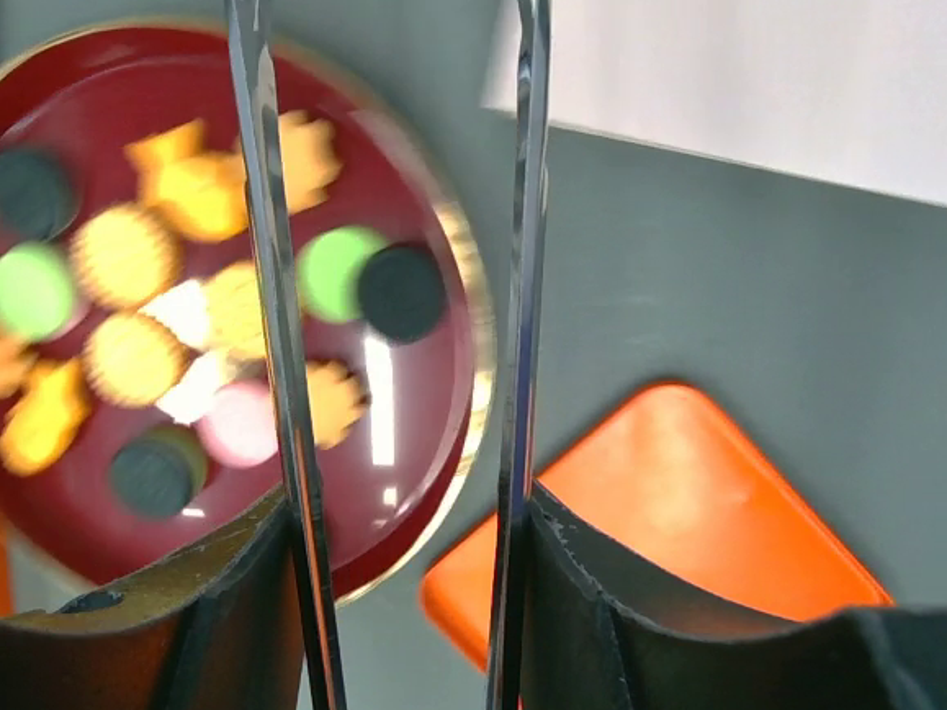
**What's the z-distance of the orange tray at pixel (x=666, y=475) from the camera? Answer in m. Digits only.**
0.323

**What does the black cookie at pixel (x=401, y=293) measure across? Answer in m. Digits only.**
0.038

